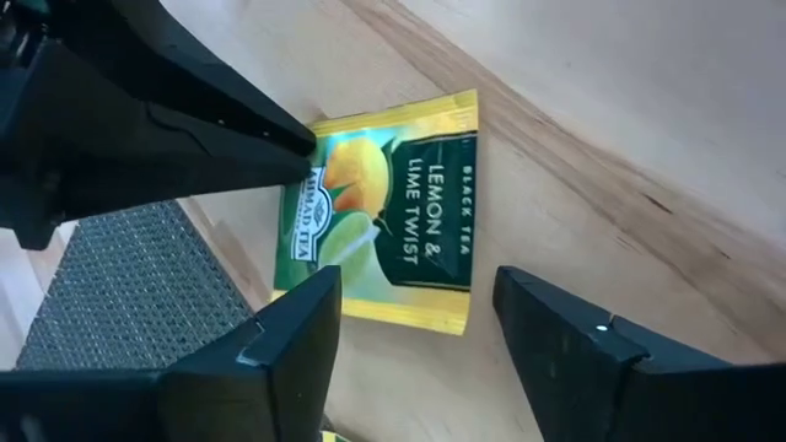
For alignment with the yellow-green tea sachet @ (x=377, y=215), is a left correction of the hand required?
Yes.
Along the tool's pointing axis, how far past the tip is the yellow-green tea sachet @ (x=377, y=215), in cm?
2.5 centimetres.
